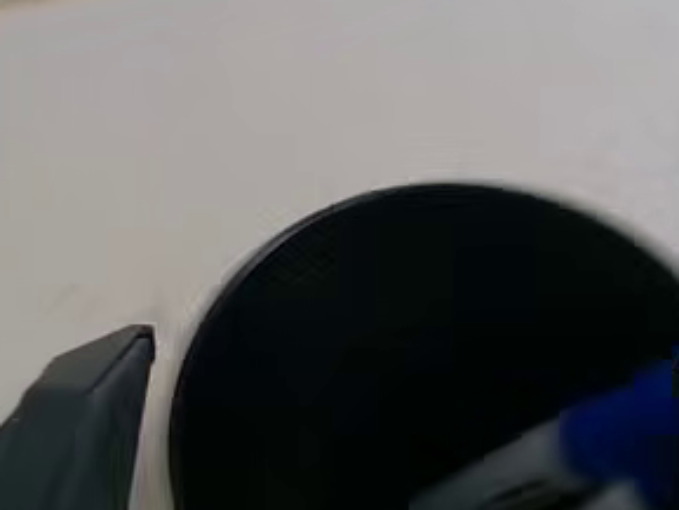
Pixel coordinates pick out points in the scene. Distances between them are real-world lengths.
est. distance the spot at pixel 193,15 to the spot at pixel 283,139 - 79mm
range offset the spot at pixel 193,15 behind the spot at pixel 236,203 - 56mm
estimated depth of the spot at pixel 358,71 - 328mm
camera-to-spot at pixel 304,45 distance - 341mm
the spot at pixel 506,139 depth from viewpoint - 296mm
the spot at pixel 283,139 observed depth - 320mm
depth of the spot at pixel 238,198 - 311mm
